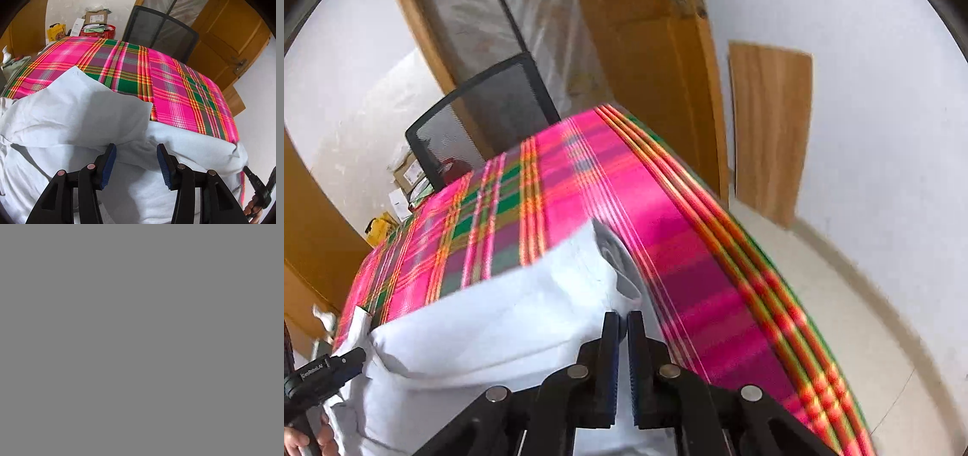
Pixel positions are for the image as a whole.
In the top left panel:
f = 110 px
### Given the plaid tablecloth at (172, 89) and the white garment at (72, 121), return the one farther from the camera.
The plaid tablecloth.

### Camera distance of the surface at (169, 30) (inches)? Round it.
41in.

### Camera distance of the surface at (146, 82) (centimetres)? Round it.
21cm.

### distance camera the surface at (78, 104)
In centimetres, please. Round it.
13cm.

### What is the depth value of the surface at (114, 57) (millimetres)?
230mm.

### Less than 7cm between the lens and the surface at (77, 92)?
No.

